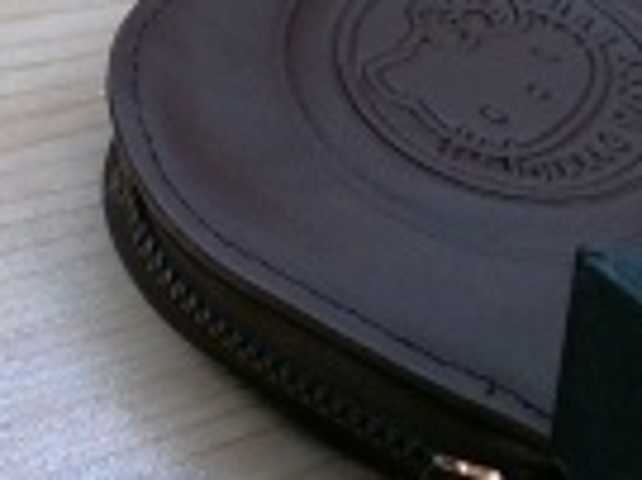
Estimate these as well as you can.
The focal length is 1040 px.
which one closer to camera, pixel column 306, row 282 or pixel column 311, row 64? Pixel column 306, row 282
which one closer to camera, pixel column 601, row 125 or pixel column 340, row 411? Pixel column 340, row 411
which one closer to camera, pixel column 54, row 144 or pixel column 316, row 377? Pixel column 316, row 377
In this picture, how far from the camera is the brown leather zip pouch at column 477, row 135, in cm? ~14.4 centimeters
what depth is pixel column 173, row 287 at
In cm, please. ~13.5 centimeters
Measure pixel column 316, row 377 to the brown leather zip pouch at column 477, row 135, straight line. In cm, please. ~4.1 centimeters
